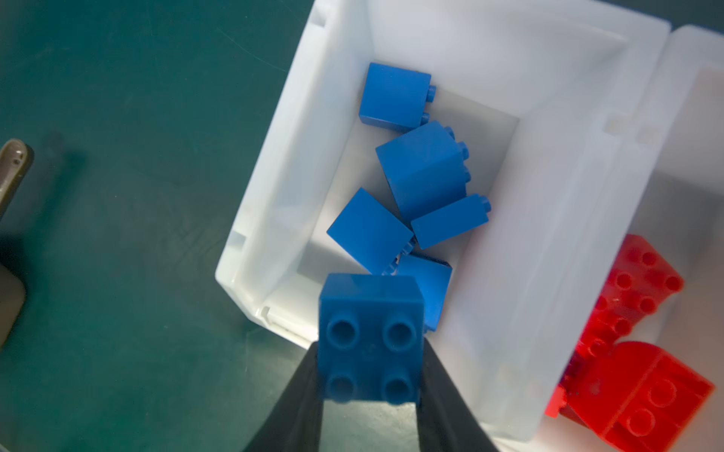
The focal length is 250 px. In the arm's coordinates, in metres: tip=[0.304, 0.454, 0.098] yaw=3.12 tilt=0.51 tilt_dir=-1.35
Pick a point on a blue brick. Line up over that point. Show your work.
Blue brick: pixel (370, 336)
Going straight down, the gripper lands at: (360, 354)
Offset right in the picture ≈ 0.006 m
Offset up in the picture ≈ 0.015 m
Picture right, in the arm's axes = (cos(yaw), sin(yaw)) = (cos(3.12), sin(3.12)) = (-1.000, 0.022)
Picture up, in the arm's axes = (-sin(yaw), cos(yaw)) = (-0.022, -1.000)
Move = offset right × picture right + offset up × picture up = 0.006 × (-1.000, 0.022) + 0.015 × (-0.022, -1.000) = (-0.006, -0.015) m
Goal = tip + move = (0.304, 0.454) + (-0.006, -0.015) = (0.298, 0.439) m
Distance to move = √((-0.006)² + (-0.015)²) = 0.016 m
Lined up already (within 0.02 m)? 0.016 < 0.02, so yes
